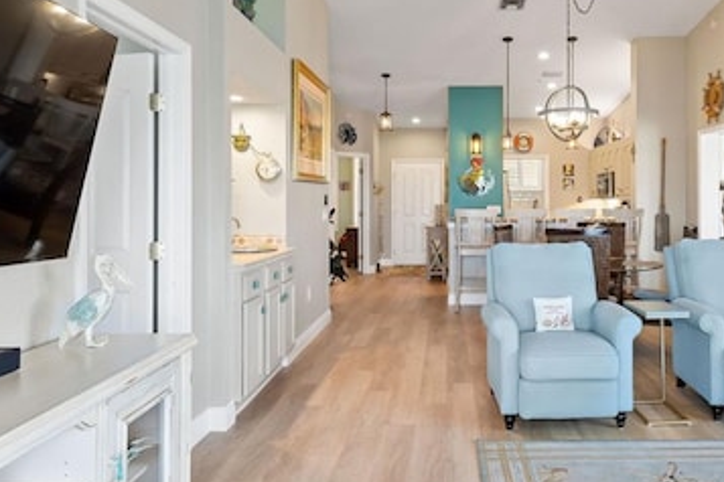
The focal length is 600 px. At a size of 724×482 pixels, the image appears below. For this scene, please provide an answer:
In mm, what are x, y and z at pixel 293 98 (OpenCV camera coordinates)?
(-498, -1107, 4630)

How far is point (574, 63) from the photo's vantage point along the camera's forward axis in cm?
773

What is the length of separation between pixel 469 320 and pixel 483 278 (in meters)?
0.99

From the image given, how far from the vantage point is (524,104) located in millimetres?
10138

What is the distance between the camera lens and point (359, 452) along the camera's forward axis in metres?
3.14

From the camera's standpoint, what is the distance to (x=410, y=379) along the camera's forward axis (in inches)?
169

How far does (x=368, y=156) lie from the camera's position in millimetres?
11163

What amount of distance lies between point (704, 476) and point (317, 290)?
147 inches

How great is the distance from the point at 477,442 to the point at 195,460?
4.61 feet

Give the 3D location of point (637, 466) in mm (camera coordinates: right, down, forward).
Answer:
(1327, 1077, 2775)

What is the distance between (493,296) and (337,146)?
731 cm

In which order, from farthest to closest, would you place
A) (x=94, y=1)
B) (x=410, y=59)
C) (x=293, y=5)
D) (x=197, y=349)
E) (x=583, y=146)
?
(x=583, y=146) > (x=410, y=59) > (x=293, y=5) > (x=197, y=349) > (x=94, y=1)

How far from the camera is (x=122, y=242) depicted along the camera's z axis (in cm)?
324

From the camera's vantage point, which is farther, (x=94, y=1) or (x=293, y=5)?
(x=293, y=5)

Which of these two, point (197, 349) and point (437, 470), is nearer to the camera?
point (437, 470)

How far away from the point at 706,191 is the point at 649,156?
0.80 metres

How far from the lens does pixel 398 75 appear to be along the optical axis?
27.8ft

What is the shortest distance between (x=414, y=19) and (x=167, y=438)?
5.25 m

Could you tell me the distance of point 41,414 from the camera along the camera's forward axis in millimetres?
1495

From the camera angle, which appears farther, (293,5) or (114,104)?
(293,5)

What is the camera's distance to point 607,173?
31.4ft

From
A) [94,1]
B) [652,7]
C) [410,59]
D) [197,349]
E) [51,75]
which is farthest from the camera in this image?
[410,59]

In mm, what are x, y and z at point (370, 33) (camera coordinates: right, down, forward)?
(122, -2413, 6794)
